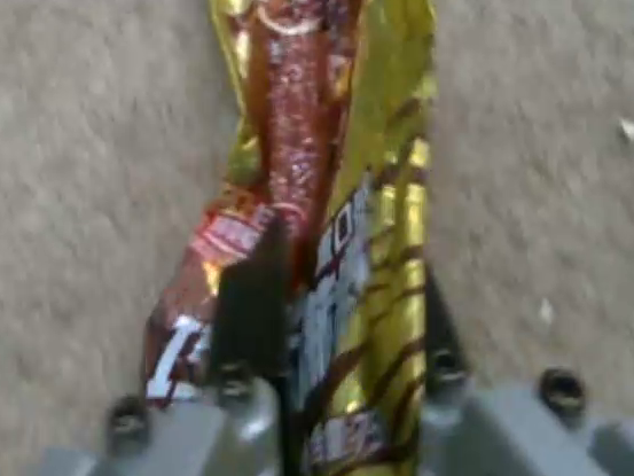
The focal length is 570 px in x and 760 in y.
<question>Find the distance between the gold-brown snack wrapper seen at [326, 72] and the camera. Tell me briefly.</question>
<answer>Maybe 130 mm.</answer>
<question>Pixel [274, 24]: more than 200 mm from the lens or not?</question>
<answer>Nope.</answer>
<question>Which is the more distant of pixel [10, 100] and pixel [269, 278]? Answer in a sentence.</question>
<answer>I think pixel [10, 100].</answer>
